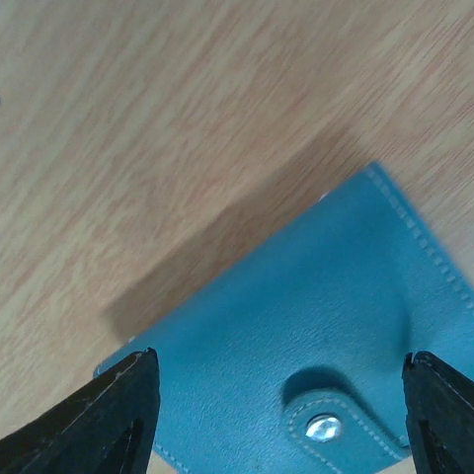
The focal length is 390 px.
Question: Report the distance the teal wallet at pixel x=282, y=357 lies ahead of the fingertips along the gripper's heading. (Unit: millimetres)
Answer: 9

